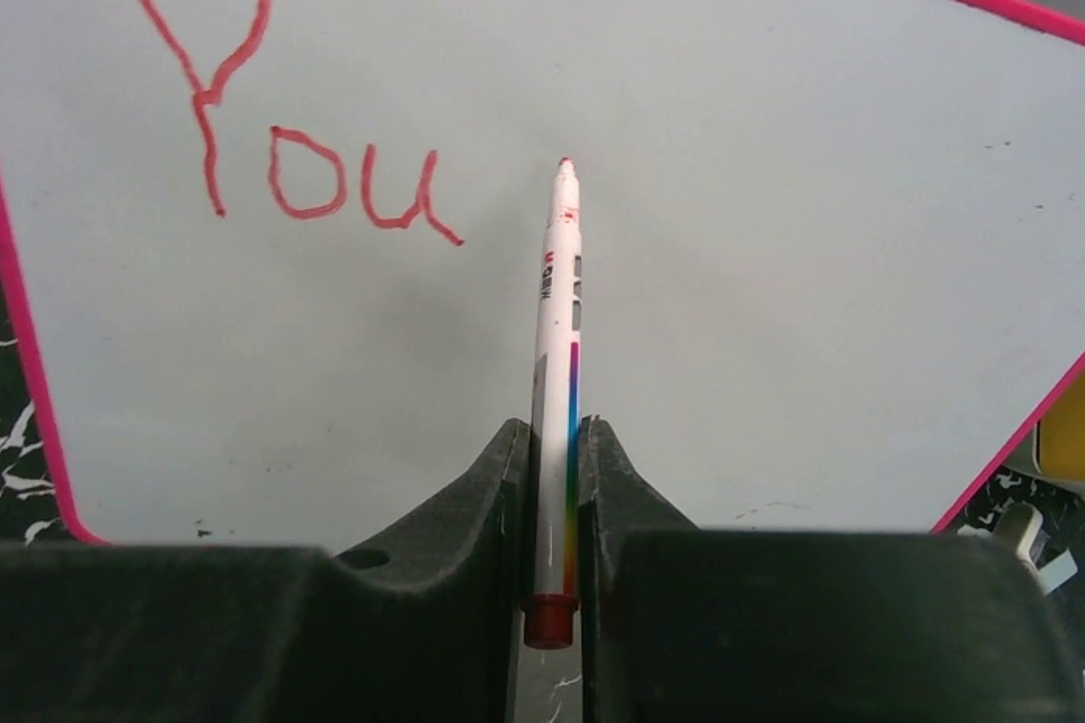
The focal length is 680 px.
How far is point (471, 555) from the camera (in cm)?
7.5
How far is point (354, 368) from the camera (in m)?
0.252
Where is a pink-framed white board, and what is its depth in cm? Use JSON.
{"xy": [903, 170], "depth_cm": 22.9}
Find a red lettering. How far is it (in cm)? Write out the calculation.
Position in the image: (284, 134)
Endpoints: (307, 136), (307, 218)
Size in pixels = 218 - 136 = 82 px
True size ≈ 2.6 cm
Depth = focal length × true size / size in pixels = 680 × 2.6 / 82 = 21.6 cm
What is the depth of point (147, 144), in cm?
19.6
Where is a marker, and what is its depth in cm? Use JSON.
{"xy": [554, 418], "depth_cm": 13.8}
